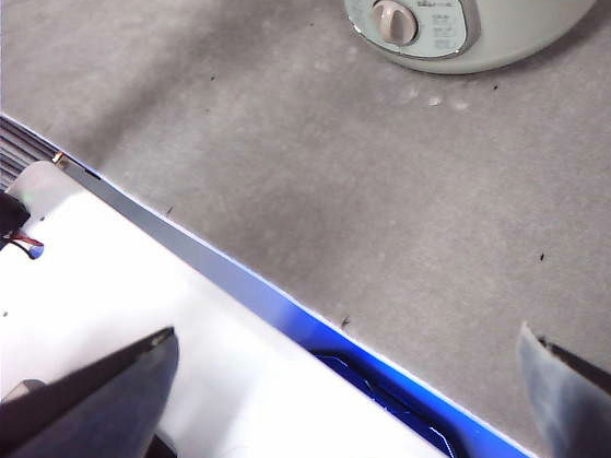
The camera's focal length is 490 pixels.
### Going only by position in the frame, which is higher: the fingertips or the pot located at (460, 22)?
the pot located at (460, 22)

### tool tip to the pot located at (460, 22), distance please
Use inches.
approx 12.2 in

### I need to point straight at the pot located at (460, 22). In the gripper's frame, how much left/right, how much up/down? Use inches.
right: 3.0 in and up: 3.7 in

